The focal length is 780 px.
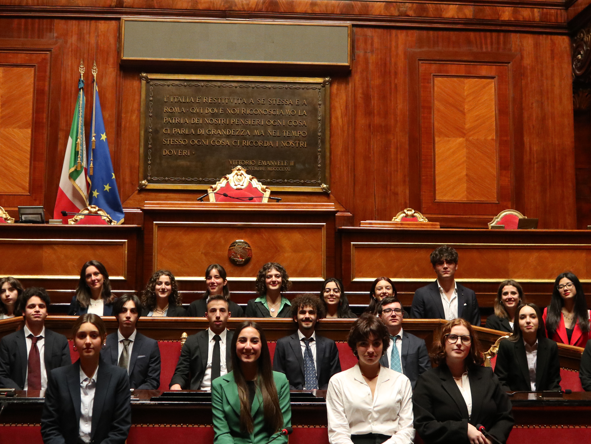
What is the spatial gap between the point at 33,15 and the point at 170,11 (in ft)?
5.00

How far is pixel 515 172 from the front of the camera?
891 cm

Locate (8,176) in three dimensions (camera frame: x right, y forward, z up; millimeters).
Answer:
(-3118, 8357, 490)

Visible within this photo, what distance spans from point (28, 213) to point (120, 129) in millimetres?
2034

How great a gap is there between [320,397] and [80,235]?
3549mm

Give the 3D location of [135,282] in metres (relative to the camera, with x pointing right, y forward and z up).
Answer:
(-1.36, 6.58, -0.51)

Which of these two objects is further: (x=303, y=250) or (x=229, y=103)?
(x=229, y=103)

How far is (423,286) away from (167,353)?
83.6 inches

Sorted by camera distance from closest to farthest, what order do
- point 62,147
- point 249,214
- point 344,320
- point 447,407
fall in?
point 447,407 → point 344,320 → point 249,214 → point 62,147

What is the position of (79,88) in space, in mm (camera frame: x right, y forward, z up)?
(-2371, 8451, 1465)

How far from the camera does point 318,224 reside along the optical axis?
675cm

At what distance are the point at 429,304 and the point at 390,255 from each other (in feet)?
4.54

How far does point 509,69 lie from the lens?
906 centimetres

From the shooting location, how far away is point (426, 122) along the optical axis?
8903 mm

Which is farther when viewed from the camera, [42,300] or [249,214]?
[249,214]

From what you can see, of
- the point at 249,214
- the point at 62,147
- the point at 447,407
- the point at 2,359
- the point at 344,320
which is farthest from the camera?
the point at 62,147

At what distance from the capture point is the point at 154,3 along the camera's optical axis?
8718 mm

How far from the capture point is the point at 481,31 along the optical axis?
9.08 metres

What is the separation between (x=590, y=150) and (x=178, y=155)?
4905 millimetres

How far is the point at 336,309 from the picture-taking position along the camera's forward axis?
5.44m

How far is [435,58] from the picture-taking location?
29.5ft

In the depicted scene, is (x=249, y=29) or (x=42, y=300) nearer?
(x=42, y=300)

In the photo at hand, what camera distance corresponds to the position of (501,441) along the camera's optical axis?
128 inches
